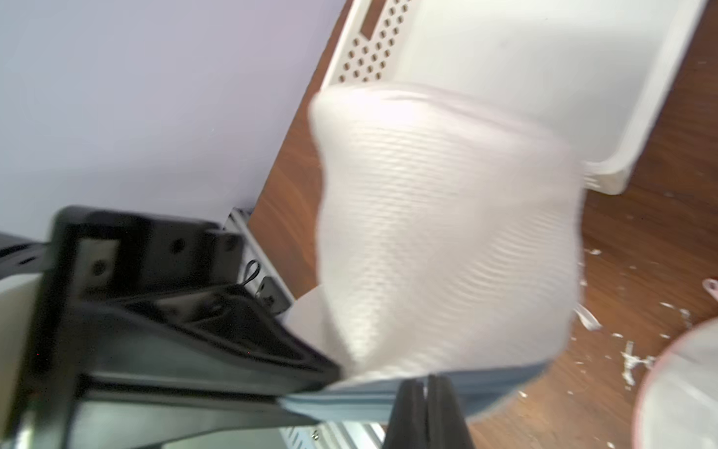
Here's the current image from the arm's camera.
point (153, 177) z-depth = 63.0 centimeters
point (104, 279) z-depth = 13.9 centimeters
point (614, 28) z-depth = 24.7 centimeters
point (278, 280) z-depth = 52.7 centimeters
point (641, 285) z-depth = 20.9 centimeters
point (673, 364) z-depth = 17.4 centimeters
